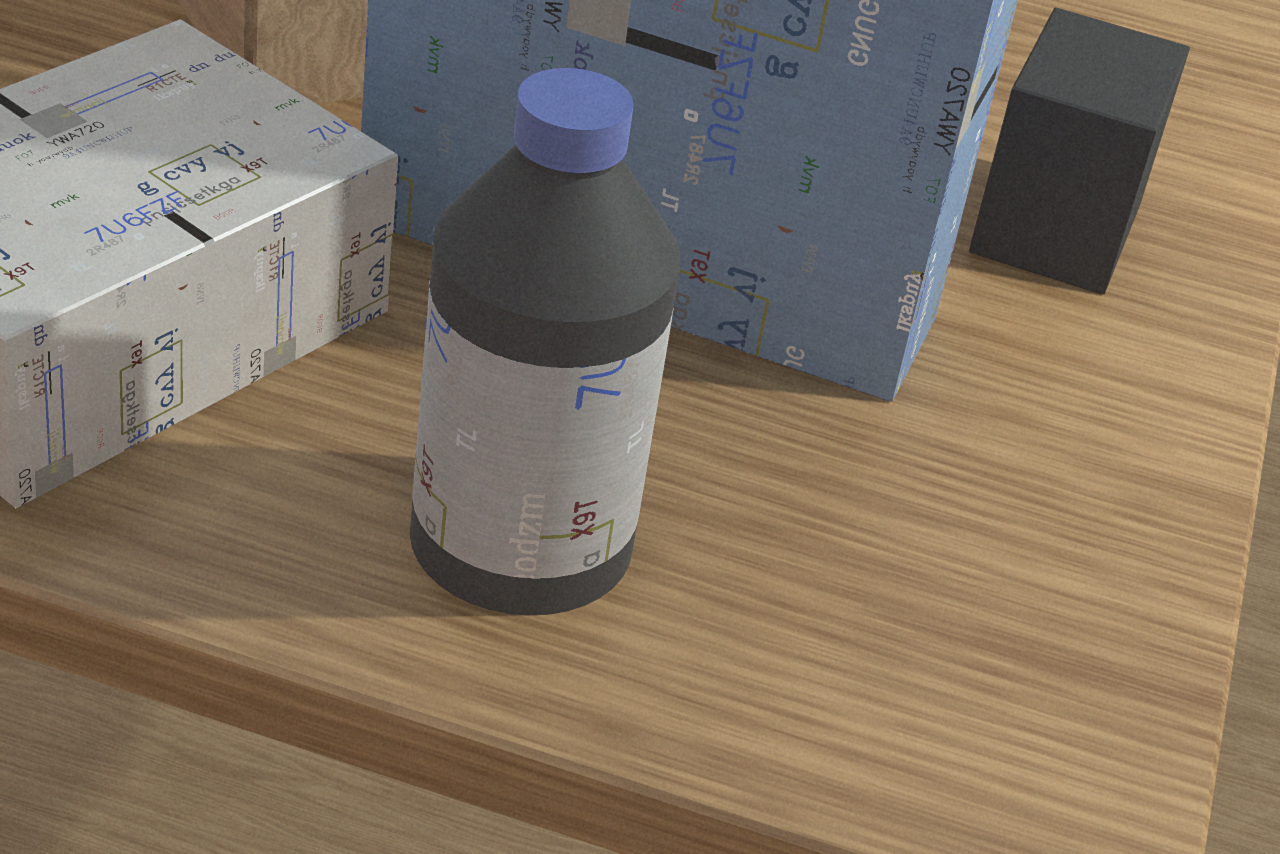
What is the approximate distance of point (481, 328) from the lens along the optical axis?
59.6 centimetres

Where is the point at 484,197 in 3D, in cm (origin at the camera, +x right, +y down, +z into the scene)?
(-4.1, -6.1, 59.6)

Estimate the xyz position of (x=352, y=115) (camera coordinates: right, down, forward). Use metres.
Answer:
(-0.108, -0.117, 0.849)

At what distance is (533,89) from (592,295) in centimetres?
5.5

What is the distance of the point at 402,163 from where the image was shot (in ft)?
2.541

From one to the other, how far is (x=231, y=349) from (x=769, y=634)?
7.48 inches

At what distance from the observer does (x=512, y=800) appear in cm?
62.8

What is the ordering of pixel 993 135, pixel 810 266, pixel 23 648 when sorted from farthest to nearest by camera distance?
pixel 993 135, pixel 810 266, pixel 23 648

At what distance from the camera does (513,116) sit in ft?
2.447

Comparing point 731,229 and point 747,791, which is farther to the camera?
point 731,229

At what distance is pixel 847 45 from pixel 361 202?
161 mm

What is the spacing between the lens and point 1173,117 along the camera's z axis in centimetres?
92.5

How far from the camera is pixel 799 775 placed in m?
0.621

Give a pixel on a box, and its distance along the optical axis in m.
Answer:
(1077, 149), 0.789 m

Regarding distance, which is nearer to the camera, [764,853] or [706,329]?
[764,853]

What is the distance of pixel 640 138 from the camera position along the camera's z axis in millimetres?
732

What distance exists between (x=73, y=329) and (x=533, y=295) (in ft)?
0.474

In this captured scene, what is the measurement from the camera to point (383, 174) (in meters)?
0.718
